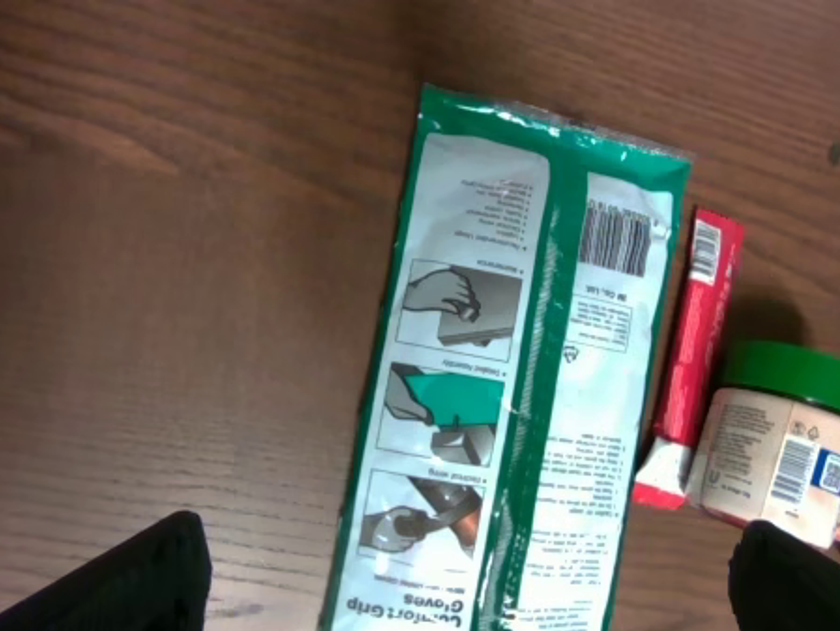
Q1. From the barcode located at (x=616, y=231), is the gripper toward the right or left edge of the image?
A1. left

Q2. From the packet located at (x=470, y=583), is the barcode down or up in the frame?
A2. up

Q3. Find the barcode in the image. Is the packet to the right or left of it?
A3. left

